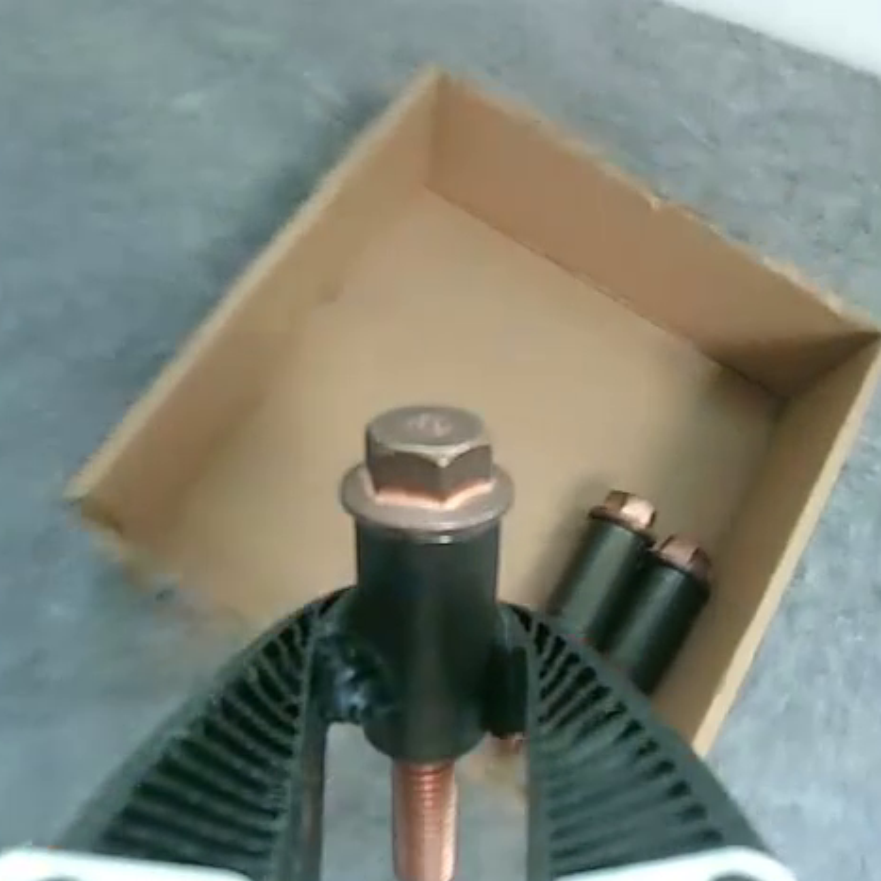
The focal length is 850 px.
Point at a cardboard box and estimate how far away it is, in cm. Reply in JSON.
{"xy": [478, 265], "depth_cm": 27.6}
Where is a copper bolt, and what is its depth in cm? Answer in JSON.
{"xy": [423, 787], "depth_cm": 11.8}
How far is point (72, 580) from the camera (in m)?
0.231
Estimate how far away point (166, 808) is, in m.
0.082
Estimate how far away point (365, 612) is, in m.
0.108
